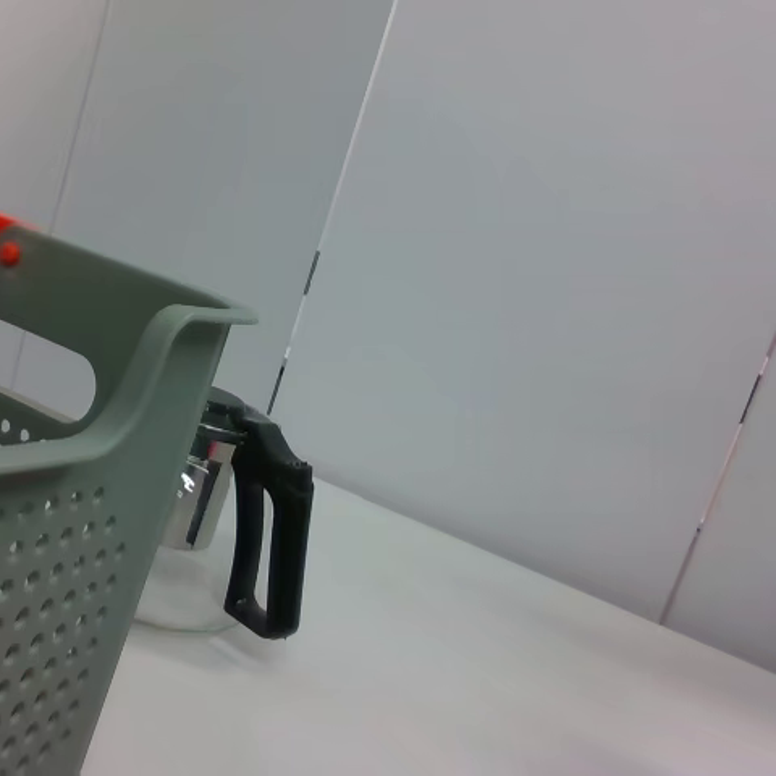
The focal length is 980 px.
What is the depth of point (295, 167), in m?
0.866
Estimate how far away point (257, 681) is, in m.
0.500
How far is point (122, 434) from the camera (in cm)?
24.5
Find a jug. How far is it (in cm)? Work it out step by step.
Location: (202, 577)
Edge pixels: (213, 630), (278, 427)
Span in the image = √((278 − 213)² + (630 − 427)²) = 213 px
Physical span ≈ 11.9 cm
Distance = focal length × physical span / span in the image = 980 × 11.9 / 213 = 54.8 cm
